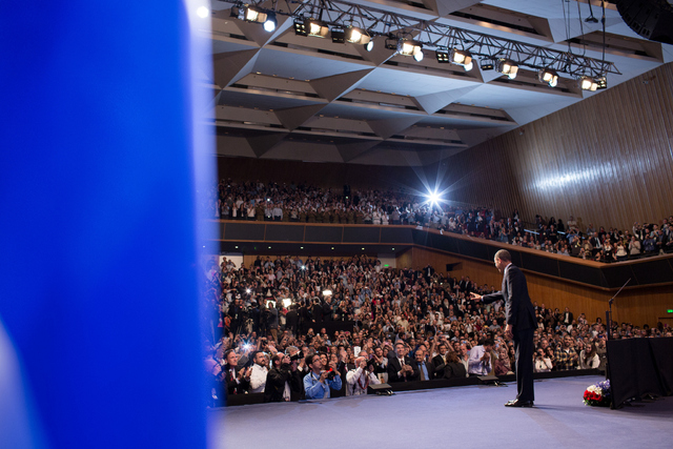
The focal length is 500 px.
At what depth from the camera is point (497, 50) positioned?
14375mm

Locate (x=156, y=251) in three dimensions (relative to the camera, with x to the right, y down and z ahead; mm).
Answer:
(-1198, 182, 3326)

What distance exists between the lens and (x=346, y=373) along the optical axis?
20.0 ft

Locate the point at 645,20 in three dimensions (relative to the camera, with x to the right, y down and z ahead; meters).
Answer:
(4.24, -2.80, 6.88)

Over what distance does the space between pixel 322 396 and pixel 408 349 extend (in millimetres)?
3031

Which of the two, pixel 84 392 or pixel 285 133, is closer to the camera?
pixel 84 392

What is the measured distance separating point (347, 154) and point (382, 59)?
33.1 ft

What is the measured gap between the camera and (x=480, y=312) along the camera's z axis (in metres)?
15.3

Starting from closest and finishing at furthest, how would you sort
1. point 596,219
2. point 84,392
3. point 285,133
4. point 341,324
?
1. point 84,392
2. point 341,324
3. point 596,219
4. point 285,133

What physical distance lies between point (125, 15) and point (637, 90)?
1607 centimetres

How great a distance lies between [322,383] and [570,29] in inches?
455

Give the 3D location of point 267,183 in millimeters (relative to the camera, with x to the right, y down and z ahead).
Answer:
(-3421, -2037, 24859)

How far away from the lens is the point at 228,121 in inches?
785

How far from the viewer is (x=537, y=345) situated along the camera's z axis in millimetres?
9898

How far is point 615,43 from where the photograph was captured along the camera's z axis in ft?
47.0

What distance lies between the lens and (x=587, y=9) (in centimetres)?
1163

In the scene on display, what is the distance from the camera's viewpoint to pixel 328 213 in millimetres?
21125

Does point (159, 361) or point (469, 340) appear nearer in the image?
point (159, 361)

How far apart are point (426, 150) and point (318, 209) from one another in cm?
754

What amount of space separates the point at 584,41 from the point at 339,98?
320 inches

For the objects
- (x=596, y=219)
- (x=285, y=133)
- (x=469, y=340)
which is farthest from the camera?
(x=285, y=133)

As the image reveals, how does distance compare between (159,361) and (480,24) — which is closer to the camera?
(159,361)

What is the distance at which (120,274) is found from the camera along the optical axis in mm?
3078
